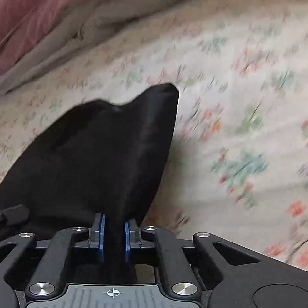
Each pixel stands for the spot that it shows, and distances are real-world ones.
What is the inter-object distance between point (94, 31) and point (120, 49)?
0.170 metres

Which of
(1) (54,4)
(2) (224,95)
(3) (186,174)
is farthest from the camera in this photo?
(1) (54,4)

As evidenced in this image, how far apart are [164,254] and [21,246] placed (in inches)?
1.98

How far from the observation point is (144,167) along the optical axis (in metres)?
0.159

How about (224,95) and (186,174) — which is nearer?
(186,174)

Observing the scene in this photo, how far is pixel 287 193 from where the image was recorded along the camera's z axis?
149 mm

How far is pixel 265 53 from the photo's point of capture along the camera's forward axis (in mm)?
239

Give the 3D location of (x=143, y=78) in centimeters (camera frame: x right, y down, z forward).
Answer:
(-1.2, -10.1, 31.7)

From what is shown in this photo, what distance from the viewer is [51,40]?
0.566m

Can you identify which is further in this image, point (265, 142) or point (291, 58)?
point (291, 58)

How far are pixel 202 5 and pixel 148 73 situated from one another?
210 millimetres

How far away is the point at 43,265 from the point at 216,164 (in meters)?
0.154

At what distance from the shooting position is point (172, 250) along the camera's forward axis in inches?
3.15

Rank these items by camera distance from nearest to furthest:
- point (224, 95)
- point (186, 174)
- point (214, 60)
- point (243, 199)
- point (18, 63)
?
point (243, 199)
point (186, 174)
point (224, 95)
point (214, 60)
point (18, 63)

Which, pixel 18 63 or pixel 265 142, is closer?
pixel 265 142

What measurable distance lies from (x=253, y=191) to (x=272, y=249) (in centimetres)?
4.4

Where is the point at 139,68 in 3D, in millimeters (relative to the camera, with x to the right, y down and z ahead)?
(-18, -125, 341)

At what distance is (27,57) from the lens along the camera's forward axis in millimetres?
620

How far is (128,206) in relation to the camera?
14.1 cm

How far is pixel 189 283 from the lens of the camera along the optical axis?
60mm

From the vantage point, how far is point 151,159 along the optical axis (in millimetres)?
163

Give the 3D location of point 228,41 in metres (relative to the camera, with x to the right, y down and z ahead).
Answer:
(0.102, -0.145, 0.284)

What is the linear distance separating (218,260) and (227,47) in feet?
0.902
